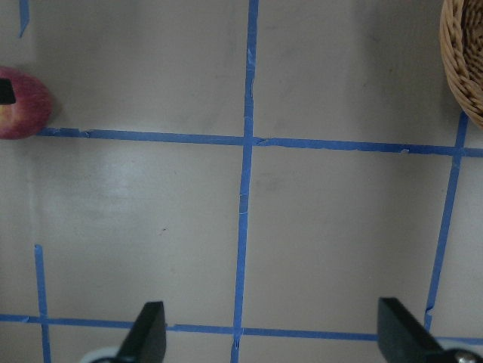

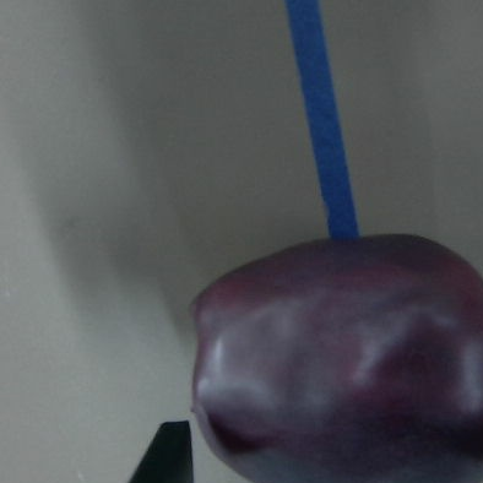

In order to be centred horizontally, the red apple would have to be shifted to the left.
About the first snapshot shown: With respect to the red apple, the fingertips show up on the right side of the frame.
